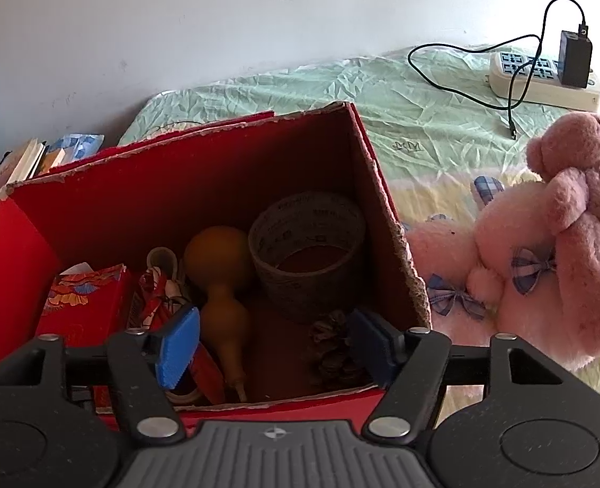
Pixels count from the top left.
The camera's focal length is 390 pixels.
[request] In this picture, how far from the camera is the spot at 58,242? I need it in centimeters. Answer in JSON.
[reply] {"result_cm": 31.0}
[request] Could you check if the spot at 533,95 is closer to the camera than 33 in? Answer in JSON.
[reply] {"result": true}
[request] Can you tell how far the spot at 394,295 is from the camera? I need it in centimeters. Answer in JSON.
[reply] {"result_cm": 18.4}
